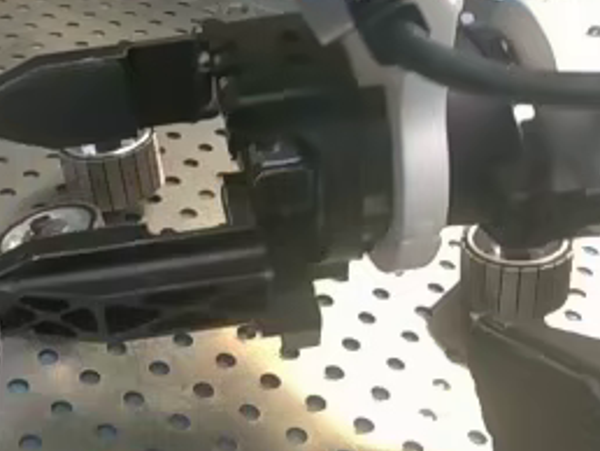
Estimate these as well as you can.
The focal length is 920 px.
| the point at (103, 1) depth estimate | 18.2 in |
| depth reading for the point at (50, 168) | 13.4 in |
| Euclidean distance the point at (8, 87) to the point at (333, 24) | 4.2 in |
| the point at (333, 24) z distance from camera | 7.1 in |
